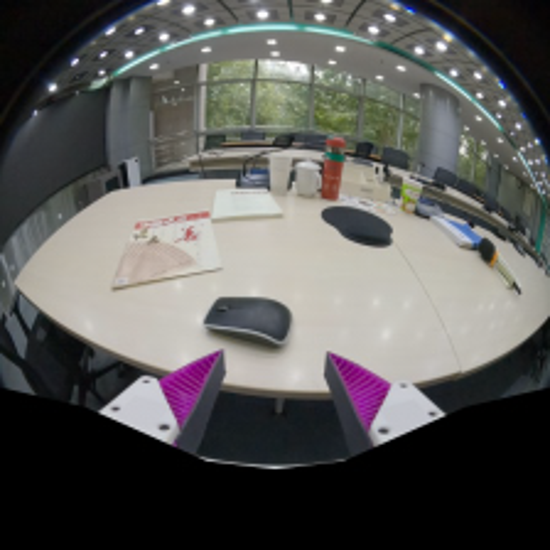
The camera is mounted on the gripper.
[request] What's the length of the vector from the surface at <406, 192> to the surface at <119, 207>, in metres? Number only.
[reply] 1.096
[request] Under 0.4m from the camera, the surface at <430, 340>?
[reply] yep
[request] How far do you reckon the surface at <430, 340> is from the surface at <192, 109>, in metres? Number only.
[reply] 5.764
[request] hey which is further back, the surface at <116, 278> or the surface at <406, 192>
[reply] surface at <406, 192>
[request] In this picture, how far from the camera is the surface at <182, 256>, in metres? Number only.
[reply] 0.380
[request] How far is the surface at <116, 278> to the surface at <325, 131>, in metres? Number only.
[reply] 5.481
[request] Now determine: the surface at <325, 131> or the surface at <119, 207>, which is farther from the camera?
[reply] surface at <325, 131>
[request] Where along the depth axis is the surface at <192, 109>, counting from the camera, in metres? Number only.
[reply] 3.684
